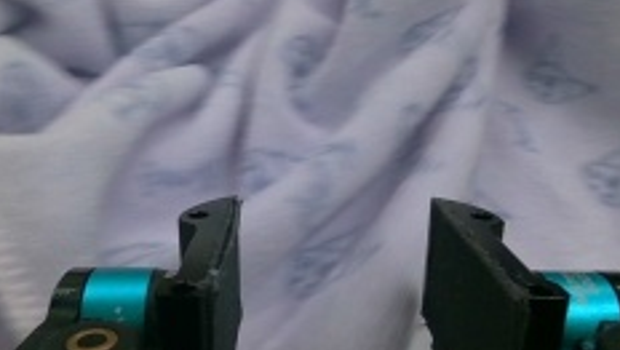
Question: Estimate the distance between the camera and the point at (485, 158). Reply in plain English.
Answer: Approximately 7.9 inches.

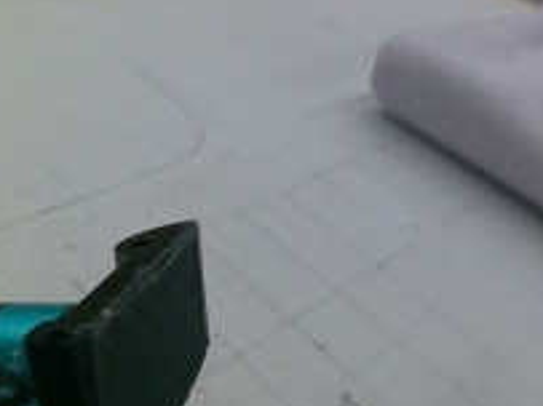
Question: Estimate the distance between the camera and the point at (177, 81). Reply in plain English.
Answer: Approximately 10.8 inches.

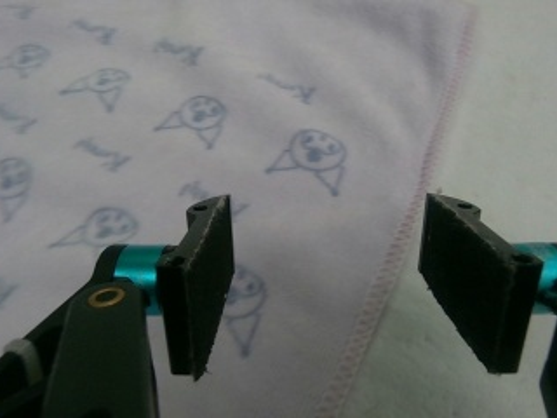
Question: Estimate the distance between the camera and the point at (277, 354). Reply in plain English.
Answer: Approximately 4.4 inches.

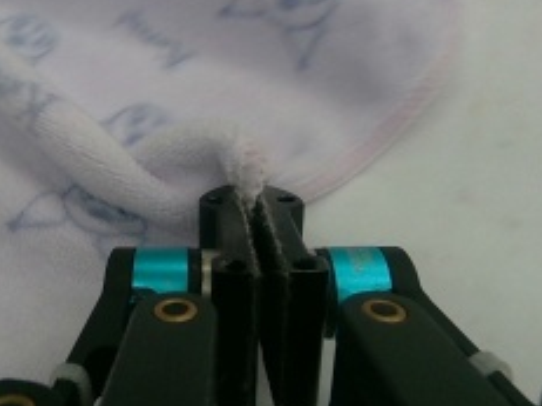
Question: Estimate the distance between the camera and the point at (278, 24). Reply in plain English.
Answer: Approximately 6.3 inches.

